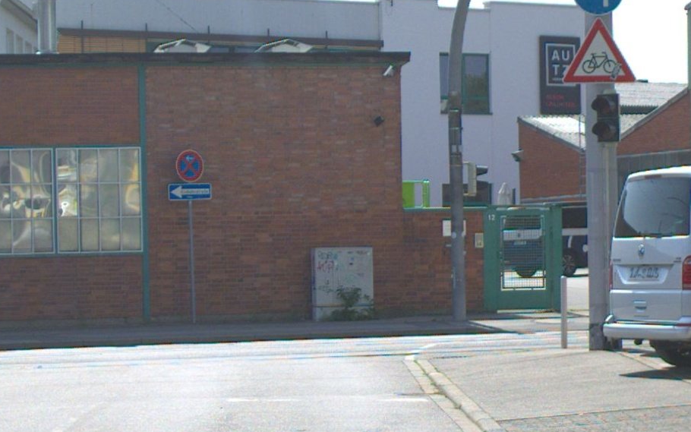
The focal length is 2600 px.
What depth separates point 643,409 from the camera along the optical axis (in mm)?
20731

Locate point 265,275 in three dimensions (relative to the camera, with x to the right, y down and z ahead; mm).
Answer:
(-1528, 1124, 49382)

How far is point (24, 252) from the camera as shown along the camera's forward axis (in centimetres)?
4837

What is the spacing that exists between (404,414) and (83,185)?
89.4 ft

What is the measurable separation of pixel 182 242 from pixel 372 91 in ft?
15.3

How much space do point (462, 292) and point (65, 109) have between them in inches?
330

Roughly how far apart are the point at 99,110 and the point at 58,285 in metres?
3.35

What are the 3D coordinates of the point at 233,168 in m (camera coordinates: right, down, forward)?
(-2.12, -0.90, 49.24)

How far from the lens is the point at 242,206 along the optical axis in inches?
1940

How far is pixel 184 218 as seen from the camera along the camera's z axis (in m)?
49.0

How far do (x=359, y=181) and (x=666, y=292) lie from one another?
25452 millimetres

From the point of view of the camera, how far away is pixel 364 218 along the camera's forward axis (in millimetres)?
49785

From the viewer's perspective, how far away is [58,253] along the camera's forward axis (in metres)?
48.5

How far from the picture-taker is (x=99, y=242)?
4868cm

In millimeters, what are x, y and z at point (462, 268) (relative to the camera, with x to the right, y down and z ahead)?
(2267, 999, 50201)

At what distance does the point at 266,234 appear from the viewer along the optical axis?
162ft

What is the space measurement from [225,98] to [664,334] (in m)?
25.6

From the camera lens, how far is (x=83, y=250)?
48.6 meters
